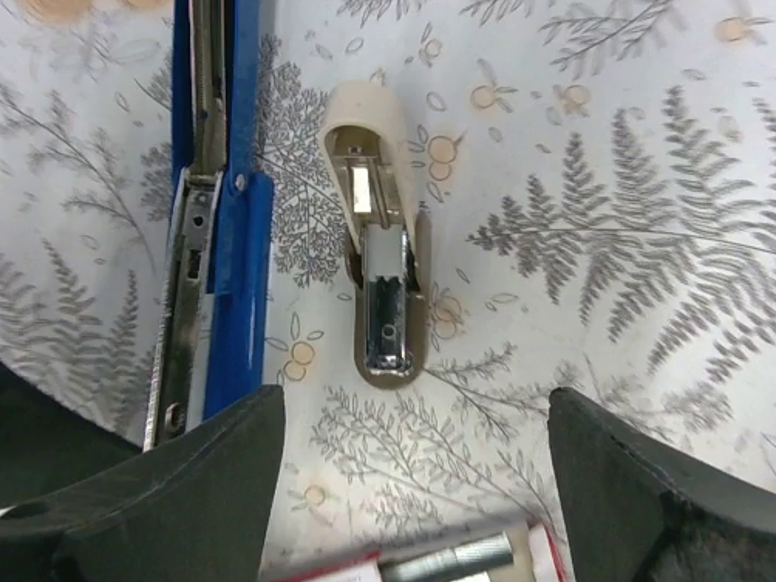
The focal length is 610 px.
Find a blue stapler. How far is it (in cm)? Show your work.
Pixel: (221, 205)
Endpoints: (174, 196), (270, 203)
Size in the image = sqrt((270 - 174)^2 + (203 - 196)^2) = 96 px
True size ≈ 3.5 cm
Distance from the camera = focal length * true size / size in the image = 610 * 3.5 / 96 = 22.2 cm
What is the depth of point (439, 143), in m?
0.227
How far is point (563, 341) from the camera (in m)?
0.226
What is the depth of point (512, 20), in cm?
22.0
